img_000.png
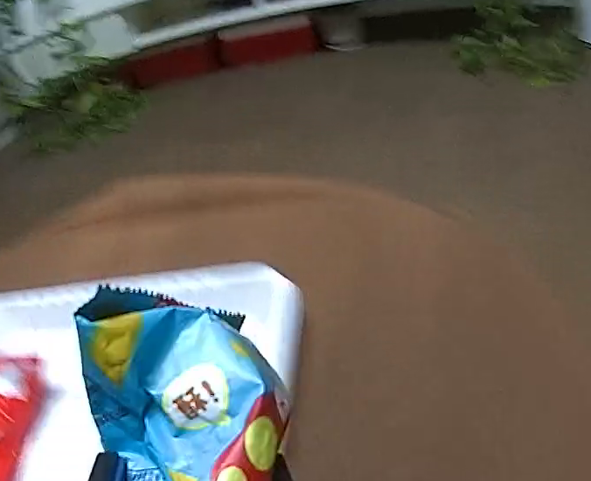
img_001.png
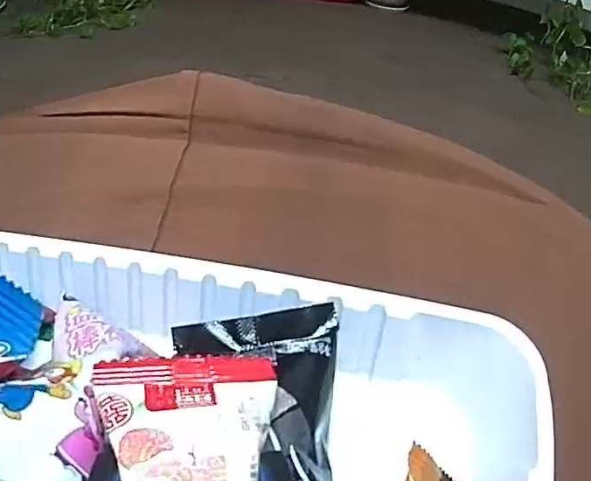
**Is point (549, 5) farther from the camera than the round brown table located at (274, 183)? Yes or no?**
Yes.

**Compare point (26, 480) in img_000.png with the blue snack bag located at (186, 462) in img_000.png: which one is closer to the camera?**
The blue snack bag located at (186, 462) in img_000.png.

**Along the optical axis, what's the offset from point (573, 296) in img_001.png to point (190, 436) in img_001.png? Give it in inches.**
-4.9 inches.

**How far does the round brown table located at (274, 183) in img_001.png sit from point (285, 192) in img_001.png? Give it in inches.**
0.3 inches.

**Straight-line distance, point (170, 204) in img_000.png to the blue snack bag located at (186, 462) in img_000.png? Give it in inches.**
16.1 inches.

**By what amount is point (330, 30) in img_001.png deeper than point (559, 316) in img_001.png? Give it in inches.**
52.0 inches.

